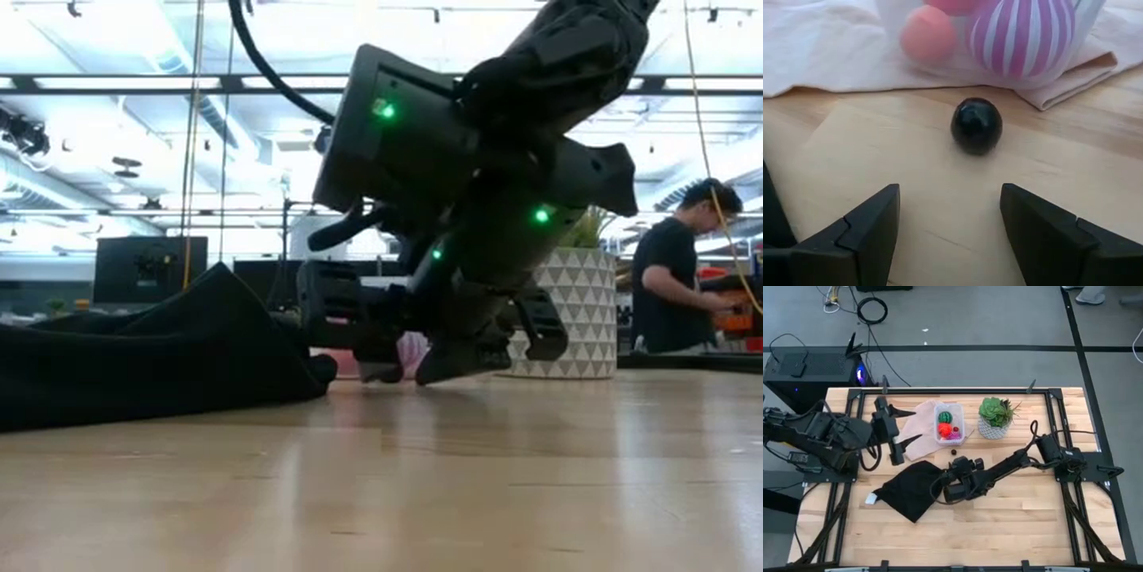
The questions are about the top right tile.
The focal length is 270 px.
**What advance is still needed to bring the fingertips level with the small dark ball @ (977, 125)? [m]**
Approx. 0.009 m.

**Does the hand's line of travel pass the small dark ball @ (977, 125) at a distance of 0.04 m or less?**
Yes

